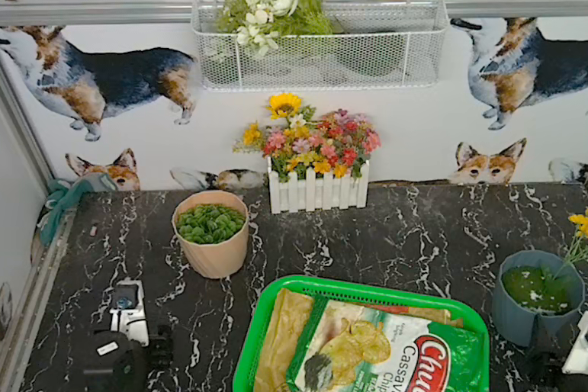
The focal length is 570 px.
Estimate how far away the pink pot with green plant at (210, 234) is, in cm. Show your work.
Edges: (210, 191), (210, 276)
Actual size ≈ 16.3 cm
Apparent size = 276 − 191 = 85 px
Depth = focal length × actual size / apparent size = 570 × 16.3 / 85 = 109.3 cm
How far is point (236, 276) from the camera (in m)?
1.099
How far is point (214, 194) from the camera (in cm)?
108.4
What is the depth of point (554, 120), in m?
1.155
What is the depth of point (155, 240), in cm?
116.0
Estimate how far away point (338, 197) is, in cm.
119.2
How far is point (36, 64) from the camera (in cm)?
103.2
